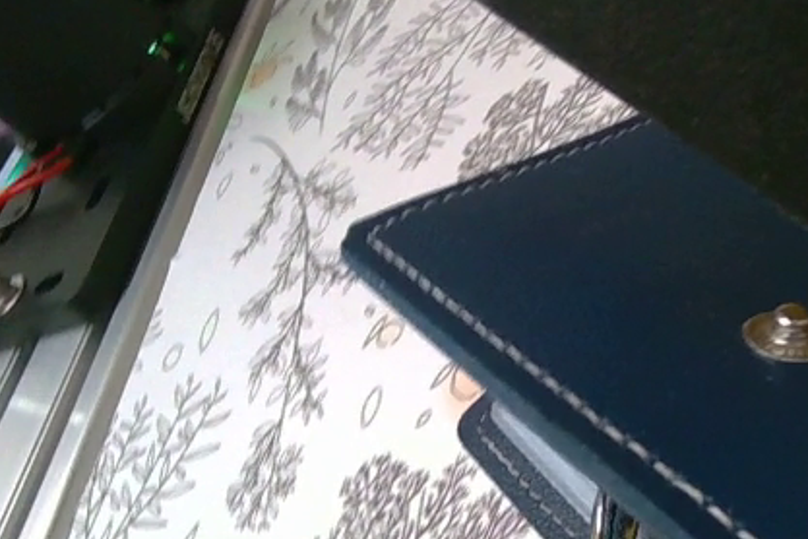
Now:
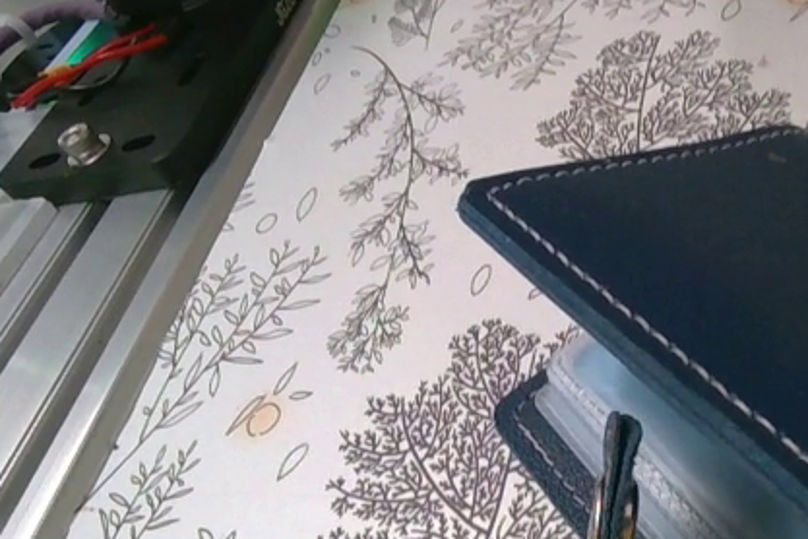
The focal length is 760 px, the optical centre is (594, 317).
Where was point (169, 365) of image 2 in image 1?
[82, 535]
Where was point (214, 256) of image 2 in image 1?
[125, 401]
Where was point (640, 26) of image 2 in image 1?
[527, 74]
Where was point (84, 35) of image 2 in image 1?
[15, 160]
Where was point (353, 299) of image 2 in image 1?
[250, 441]
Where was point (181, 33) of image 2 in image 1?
[87, 152]
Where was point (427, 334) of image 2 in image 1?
[319, 479]
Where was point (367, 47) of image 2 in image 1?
[266, 137]
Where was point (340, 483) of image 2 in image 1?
out of view
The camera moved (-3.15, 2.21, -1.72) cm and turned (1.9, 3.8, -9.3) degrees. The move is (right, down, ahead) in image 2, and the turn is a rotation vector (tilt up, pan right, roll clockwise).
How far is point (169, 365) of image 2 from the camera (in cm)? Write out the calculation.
Same point in image 1: (82, 535)
Lens distortion: small
Without the rotation = (82, 535) rotated by (-1.9, -3.8, 9.3) degrees = (-33, 479)
Shift in x = -33 - 169 = -202 px
Pixels from centre = -33 - 594 = -627 px
Depth = (focal length * move right - pixels from centre * move ahead) / shift = (760 * (-3.15) - (-627) * (-1.72)) / (-202) = (-2394 - 1078.44) / (-202) = -3472.44 / (-202) = 17.2 cm
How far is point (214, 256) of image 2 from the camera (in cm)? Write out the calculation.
Same point in image 1: (125, 401)
Lens distortion: small
Without the rotation = (125, 401) rotated by (-1.9, -3.8, 9.3) degrees = (41, 346)
Shift in x = 41 - 214 = -173 px
Pixels from centre = 41 - 594 = -553 px
Depth = (focal length * move right - pixels from centre * move ahead) / shift = (760 * (-3.15) - (-553) * (-1.72)) / (-173) = (-2394 - 951.16) / (-173) = -3345.16 / (-173) = 19.3 cm
